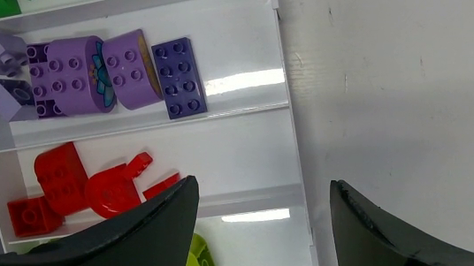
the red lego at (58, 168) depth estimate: 30 centimetres
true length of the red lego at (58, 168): 6 centimetres
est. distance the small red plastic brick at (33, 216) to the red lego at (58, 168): 5 centimetres
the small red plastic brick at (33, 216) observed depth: 31 centimetres
